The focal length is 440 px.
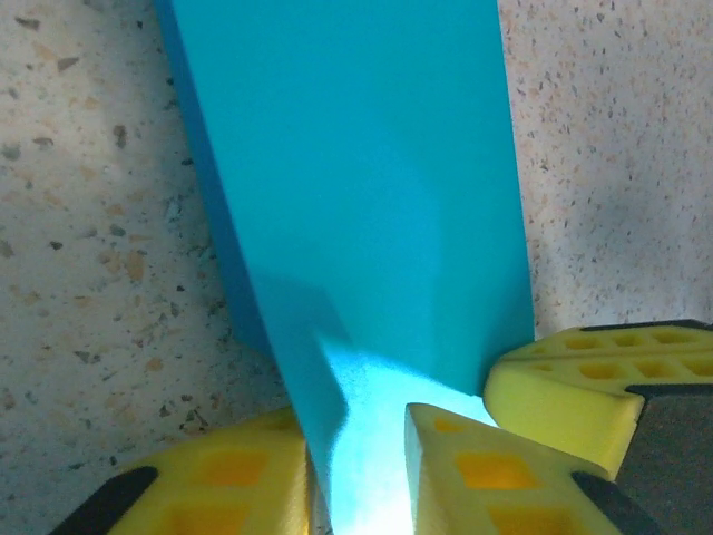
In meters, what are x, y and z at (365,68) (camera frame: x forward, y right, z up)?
(0.099, 0.002, 0.045)

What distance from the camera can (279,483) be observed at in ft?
0.205

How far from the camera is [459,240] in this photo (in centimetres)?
11.9

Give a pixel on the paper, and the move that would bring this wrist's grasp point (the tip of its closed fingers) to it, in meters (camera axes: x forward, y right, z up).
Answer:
(357, 168), offset (0.005, -0.001, 0.056)

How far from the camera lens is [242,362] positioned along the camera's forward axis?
9.5 centimetres

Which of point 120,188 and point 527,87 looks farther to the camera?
point 527,87

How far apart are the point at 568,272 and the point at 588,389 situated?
6.2cm

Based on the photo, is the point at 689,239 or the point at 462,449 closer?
the point at 462,449

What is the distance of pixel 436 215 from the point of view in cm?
11.3

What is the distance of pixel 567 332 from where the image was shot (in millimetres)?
139

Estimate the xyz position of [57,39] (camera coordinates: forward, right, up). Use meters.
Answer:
(0.076, -0.053, 0.040)

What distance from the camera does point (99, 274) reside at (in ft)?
0.264

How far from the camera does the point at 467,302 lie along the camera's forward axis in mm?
122

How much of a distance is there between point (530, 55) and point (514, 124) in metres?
0.024

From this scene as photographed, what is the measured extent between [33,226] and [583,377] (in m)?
0.124

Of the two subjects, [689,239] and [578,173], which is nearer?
[578,173]

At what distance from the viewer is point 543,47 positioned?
14.2cm

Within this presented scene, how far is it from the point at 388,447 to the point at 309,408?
0.028 meters
